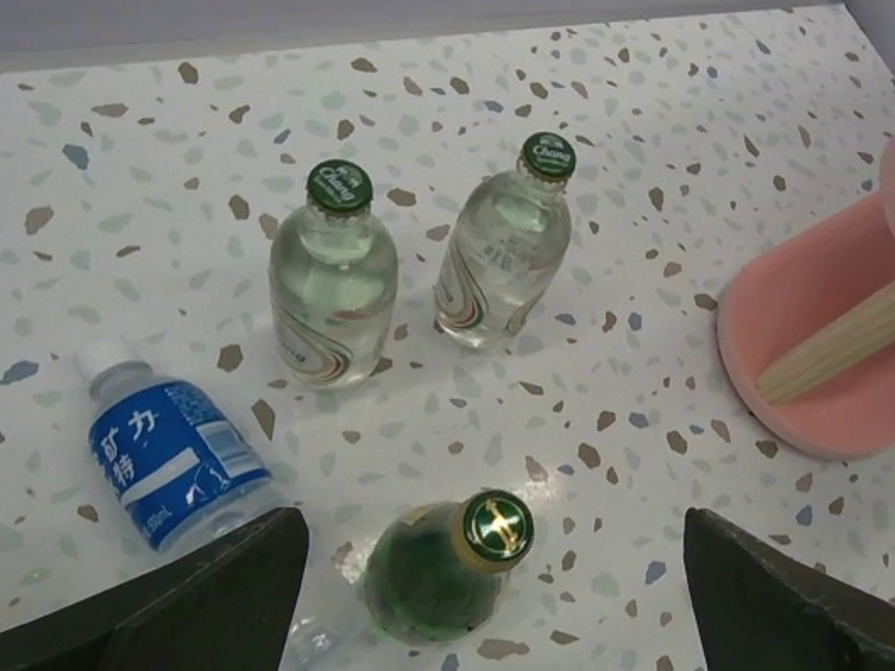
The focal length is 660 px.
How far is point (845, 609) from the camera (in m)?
0.087
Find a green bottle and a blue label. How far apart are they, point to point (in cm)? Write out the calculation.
Green bottle: pixel (437, 575), depth: about 26.8 cm
Blue label: pixel (170, 455), depth: about 31.9 cm
Gap across the image: about 14.5 cm
Depth gap = 31.9 - 26.8 = 5.1 cm
Distance = sqrt(gap across the image^2 + depth gap^2) = sqrt(14.5^2 + 5.1^2) = 15.4 cm
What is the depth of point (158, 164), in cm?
43.8
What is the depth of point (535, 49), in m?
0.584
